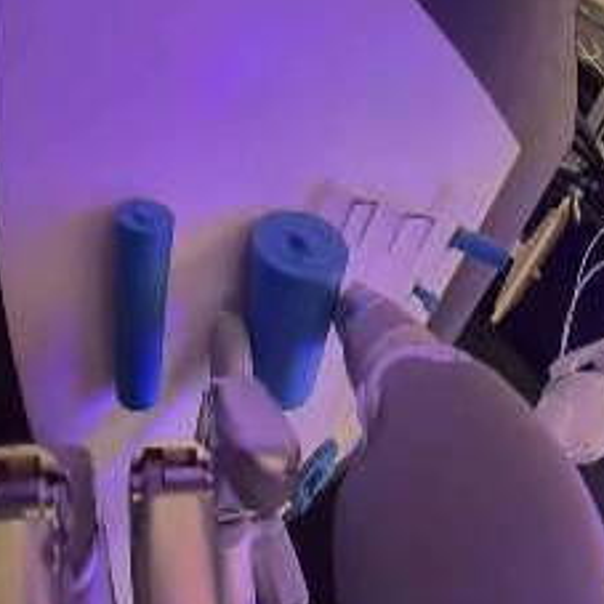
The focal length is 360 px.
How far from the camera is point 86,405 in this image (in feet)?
0.344

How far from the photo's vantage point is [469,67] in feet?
0.561

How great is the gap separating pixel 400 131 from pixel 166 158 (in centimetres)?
10.8

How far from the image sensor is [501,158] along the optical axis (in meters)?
0.285

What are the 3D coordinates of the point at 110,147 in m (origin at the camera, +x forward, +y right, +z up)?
(0.078, -0.044, 0.031)

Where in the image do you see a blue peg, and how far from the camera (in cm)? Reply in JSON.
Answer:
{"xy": [294, 299], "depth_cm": 11.3}

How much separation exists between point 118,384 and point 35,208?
0.048m

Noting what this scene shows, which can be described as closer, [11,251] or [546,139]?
[11,251]

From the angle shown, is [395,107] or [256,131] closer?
[256,131]

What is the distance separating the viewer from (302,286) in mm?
111

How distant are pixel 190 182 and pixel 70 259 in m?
0.036

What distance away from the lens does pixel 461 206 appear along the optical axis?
264 millimetres

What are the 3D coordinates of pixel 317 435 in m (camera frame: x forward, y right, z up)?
(0.310, 0.014, -0.095)

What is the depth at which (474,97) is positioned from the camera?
191 mm

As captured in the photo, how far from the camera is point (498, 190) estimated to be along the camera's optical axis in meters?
0.330

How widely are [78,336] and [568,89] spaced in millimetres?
505

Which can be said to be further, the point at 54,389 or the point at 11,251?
the point at 54,389

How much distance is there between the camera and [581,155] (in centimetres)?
69.9
